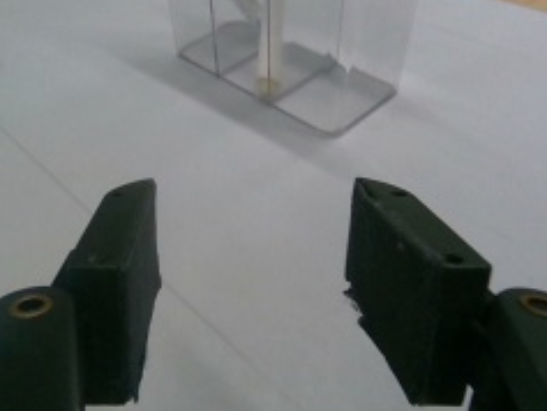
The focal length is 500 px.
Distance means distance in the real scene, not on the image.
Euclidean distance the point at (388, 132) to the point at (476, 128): 42 mm.
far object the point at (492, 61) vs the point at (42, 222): The point at (492, 61).
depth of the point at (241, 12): 243 mm.
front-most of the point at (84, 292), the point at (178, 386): The point at (84, 292).
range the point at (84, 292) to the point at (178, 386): 108 mm.
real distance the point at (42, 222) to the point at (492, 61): 258 mm.
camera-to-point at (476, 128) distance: 258 mm.
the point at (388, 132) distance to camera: 255 mm.
